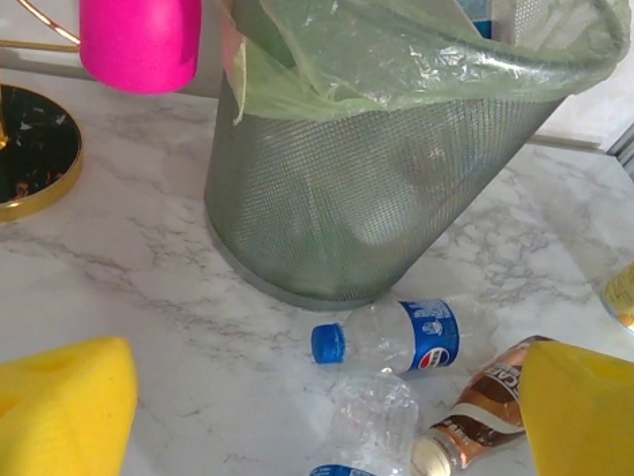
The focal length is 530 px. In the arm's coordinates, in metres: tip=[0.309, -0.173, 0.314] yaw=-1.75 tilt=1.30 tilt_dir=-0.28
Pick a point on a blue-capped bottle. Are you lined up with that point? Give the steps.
Blue-capped bottle: pixel (393, 333)
Where the gripper would land, going straight down: below the image
Error right in the image ≈ 0.139 m
Error up in the image ≈ 0.170 m
Image right, in the arm's axes = (cos(yaw), sin(yaw)) = (cos(-1.75), sin(-1.75)) = (-0.178, -0.984)
Image up, in the arm's axes = (-sin(yaw), cos(yaw)) = (0.984, -0.178)
Move = error right × image right + error up × image up = 0.139 × (-0.178, -0.984) + 0.170 × (0.984, -0.178) = (0.143, -0.167) m
Goal = tip + move = (0.309, -0.173) + (0.143, -0.167) = (0.452, -0.340) m
Distance to move = √(0.143² + (-0.167)²) = 0.220 m
Lined up (within 0.02 m)? 0.220 ≥ 0.02, so no
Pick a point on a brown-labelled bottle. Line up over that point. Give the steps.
Brown-labelled bottle: pixel (482, 414)
Where the gripper would land, going straight down: below the image
Error right in the image ≈ 0.211 m
Error up in the image ≈ 0.119 m
Image right, in the arm's axes = (cos(yaw), sin(yaw)) = (cos(-1.75), sin(-1.75)) = (-0.178, -0.984)
Image up, in the arm's axes = (-sin(yaw), cos(yaw)) = (0.984, -0.178)
Move = error right × image right + error up × image up = 0.211 × (-0.178, -0.984) + 0.119 × (0.984, -0.178) = (0.080, -0.229) m
Goal = tip + move = (0.309, -0.173) + (0.080, -0.229) = (0.389, -0.402) m
Distance to move = √(0.080² + (-0.229)²) = 0.243 m
Already lined up (within 0.02 m)? 0.243 ≥ 0.02, so no
